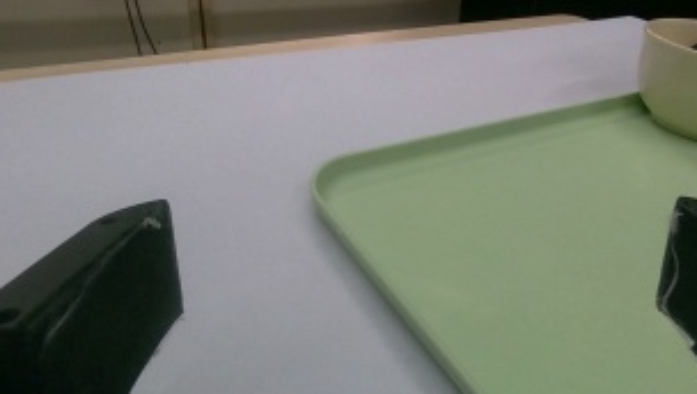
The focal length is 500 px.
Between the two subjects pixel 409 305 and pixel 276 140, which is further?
pixel 276 140

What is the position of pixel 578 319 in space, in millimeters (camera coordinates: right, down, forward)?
(97, 51, 205)

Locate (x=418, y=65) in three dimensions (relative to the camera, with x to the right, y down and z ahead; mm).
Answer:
(65, -122, 455)

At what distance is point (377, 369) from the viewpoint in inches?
7.32

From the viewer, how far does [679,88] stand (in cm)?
32.1

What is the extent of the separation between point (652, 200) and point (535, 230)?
0.279ft

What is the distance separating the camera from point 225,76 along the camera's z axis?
0.415m

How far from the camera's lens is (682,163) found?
0.316m

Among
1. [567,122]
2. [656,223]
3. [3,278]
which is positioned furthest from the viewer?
[567,122]

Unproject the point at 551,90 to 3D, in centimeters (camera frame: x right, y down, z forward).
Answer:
(17.5, -9.2, 41.9)

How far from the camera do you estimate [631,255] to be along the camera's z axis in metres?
0.240

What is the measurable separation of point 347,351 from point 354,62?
0.321 m

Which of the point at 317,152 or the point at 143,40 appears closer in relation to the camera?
the point at 317,152

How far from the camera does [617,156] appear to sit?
1.050 ft

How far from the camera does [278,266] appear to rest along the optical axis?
230 millimetres

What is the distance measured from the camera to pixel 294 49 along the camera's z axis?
559 mm

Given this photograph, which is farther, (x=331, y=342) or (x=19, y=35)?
(x=19, y=35)

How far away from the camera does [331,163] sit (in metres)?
0.280

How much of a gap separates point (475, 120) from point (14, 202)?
0.293 m

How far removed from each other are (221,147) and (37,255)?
0.120 m

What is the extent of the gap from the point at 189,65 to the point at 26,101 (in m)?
0.126

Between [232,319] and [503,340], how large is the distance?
108 millimetres

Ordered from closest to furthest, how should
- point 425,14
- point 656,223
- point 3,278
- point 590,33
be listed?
point 3,278 < point 656,223 < point 590,33 < point 425,14
